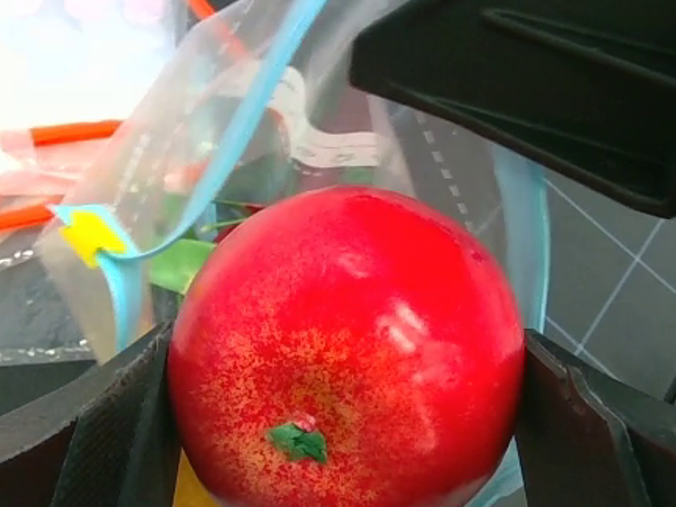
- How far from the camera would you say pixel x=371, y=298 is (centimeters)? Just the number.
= 10
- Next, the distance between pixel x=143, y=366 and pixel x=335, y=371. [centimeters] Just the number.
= 4
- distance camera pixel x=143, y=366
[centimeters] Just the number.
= 12
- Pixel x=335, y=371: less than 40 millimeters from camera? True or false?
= False.
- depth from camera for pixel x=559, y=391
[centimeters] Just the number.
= 11
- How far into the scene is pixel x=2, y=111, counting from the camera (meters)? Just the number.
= 0.39
